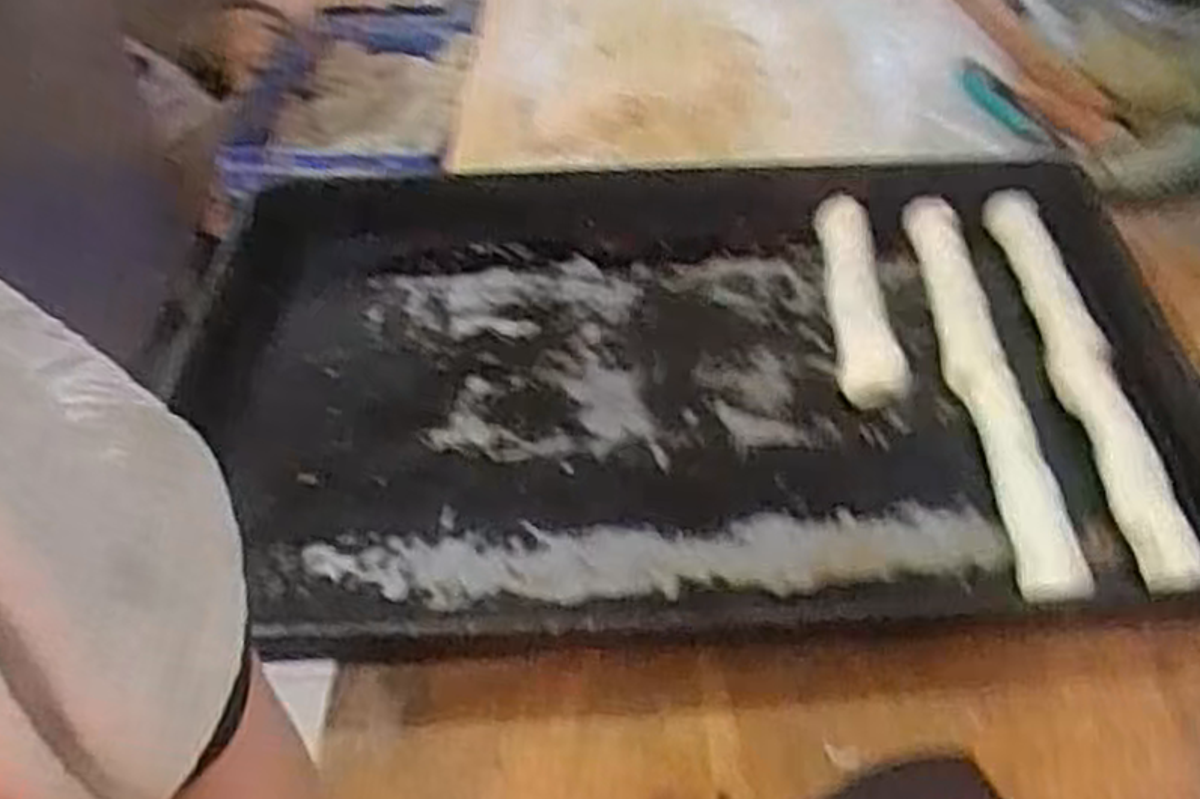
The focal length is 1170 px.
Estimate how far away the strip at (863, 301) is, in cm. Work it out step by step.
Edge pixels: (824, 200), (882, 407)
True span: about 15.4 cm
Span in pixels = sqrt((882 - 824)^2 + (407 - 200)^2) = 215 px
Distance from the camera = focal length * true span / span in pixels = 1170 * 15.4 / 215 = 83.8 cm
